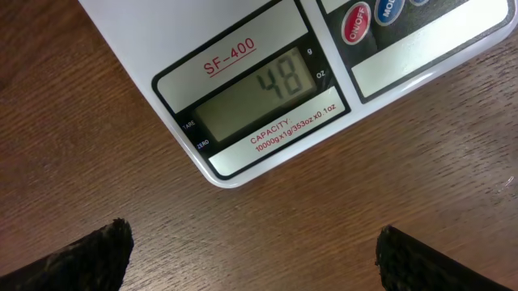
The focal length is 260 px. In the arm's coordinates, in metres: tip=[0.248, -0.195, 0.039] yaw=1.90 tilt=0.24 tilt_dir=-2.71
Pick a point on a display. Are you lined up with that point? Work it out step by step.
Display: pixel (279, 83)
Going straight down, the gripper lands at: (260, 189)
Gap right in the image ≈ 0.008 m
Gap up in the image ≈ 0.055 m
Image right, in the arm's axes = (cos(yaw), sin(yaw)) = (cos(1.90), sin(1.90)) = (-0.323, 0.946)
Image up, in the arm's axes = (-sin(yaw), cos(yaw)) = (-0.946, -0.323)
Move = gap right × image right + gap up × image up = 0.008 × (-0.323, 0.946) + 0.055 × (-0.946, -0.323) = (-0.055, -0.010) m
Target = tip + move = (0.248, -0.195) + (-0.055, -0.010) = (0.193, -0.205) m
Length of the move = √((-0.055)² + (-0.010)²) = 0.056 m
Lined up (within 0.02 m)? 0.056 ≥ 0.02, so no
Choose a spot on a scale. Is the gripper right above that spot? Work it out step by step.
Scale: pixel (260, 73)
Going straight down, the gripper lands at: (260, 189)
Gap right in the image ≈ -0.001 m
Gap up in the image ≈ 0.059 m
Image right, in the arm's axes = (cos(yaw), sin(yaw)) = (cos(1.90), sin(1.90)) = (-0.323, 0.946)
Image up, in the arm's axes = (-sin(yaw), cos(yaw)) = (-0.946, -0.323)
Move = gap right × image right + gap up × image up = -0.001 × (-0.323, 0.946) + 0.059 × (-0.946, -0.323) = (-0.055, -0.020) m
Target = tip + move = (0.248, -0.195) + (-0.055, -0.020) = (0.193, -0.215) m
Length of the move = √((-0.055)² + (-0.020)²) = 0.059 m
Lined up (within 0.02 m)? 0.059 ≥ 0.02, so no
